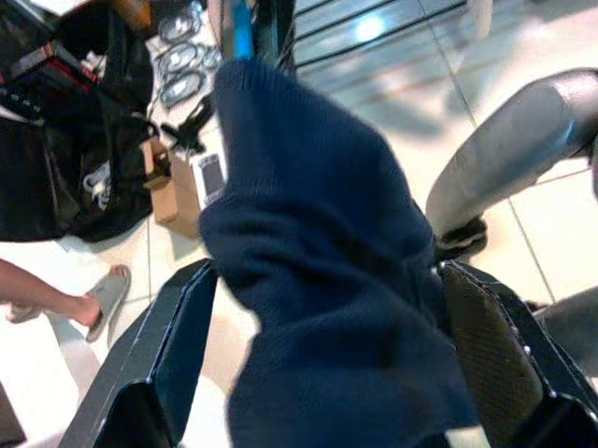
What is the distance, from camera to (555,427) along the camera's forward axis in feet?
0.21

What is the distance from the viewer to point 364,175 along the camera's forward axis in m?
0.14

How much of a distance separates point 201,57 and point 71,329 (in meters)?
1.03

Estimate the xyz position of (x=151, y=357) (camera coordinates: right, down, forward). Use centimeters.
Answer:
(-2.8, 2.5, 7.0)

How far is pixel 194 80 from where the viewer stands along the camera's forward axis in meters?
1.38

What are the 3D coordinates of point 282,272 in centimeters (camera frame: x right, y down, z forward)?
(-0.5, 1.2, 9.6)

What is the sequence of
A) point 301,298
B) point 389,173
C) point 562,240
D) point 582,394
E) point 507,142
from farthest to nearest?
1. point 562,240
2. point 507,142
3. point 389,173
4. point 301,298
5. point 582,394

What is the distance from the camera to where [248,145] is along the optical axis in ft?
0.36

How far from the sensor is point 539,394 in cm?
6.6

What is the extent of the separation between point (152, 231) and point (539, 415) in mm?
1229

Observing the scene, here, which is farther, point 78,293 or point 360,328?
point 78,293

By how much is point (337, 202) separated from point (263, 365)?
5.8 cm

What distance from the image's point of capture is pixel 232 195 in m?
0.10

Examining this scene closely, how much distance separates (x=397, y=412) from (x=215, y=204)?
0.08m

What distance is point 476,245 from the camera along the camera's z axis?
95.3cm

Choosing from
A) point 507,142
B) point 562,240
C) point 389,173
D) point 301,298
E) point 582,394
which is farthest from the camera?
point 562,240

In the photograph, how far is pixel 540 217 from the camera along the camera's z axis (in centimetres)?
92.7

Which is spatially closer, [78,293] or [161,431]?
[161,431]

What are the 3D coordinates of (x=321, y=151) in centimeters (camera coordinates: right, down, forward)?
(0.5, -2.0, 10.7)

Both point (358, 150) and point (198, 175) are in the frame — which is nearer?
point (358, 150)

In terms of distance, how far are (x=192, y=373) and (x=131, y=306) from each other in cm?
115.8

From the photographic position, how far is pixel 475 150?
468mm

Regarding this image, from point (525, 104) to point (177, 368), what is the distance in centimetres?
42.0
